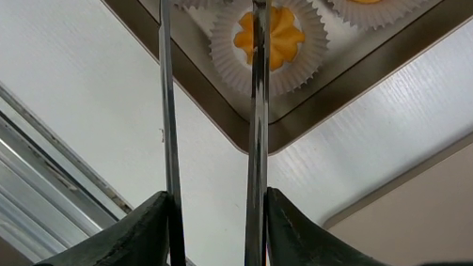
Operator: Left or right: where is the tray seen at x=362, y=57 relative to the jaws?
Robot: right
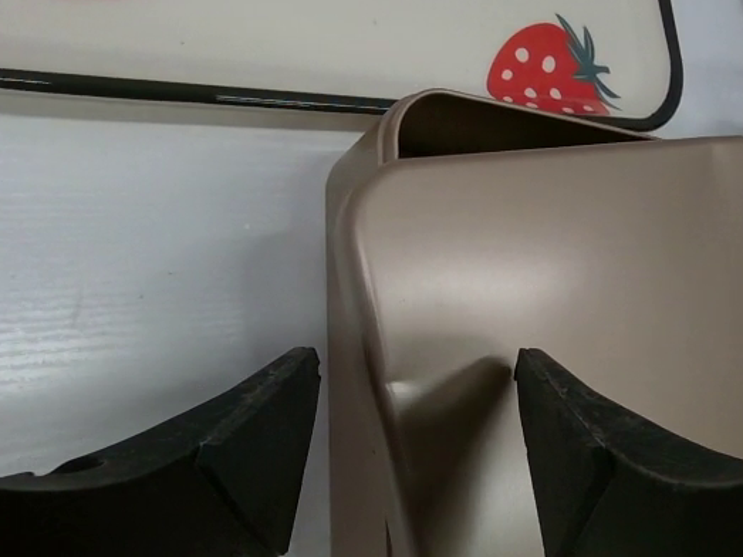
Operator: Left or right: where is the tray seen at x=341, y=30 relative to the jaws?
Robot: left
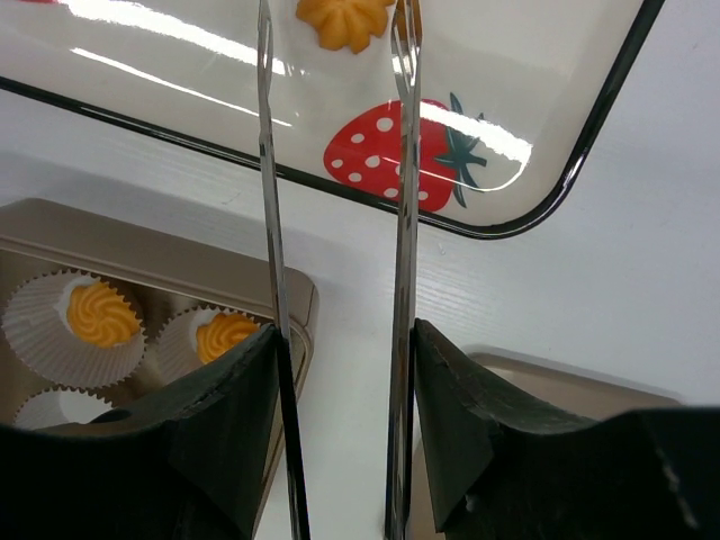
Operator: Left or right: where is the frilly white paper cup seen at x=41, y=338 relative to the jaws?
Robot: left
